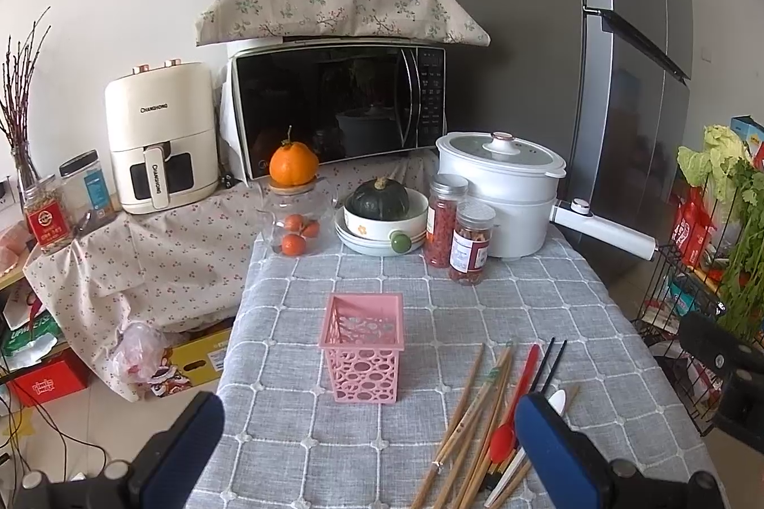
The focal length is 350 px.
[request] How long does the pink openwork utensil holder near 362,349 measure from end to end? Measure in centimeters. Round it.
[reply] About 12 cm.
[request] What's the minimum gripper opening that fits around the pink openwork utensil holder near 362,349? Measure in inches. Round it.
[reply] About 3 in, judging by the image.
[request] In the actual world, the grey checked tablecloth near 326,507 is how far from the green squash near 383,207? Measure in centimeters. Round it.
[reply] About 45 cm, straight-line.
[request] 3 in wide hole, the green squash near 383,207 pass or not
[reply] No
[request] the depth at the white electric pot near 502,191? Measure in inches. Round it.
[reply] Maybe 19 in.
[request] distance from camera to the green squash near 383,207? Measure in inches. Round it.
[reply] It's 22 in away.
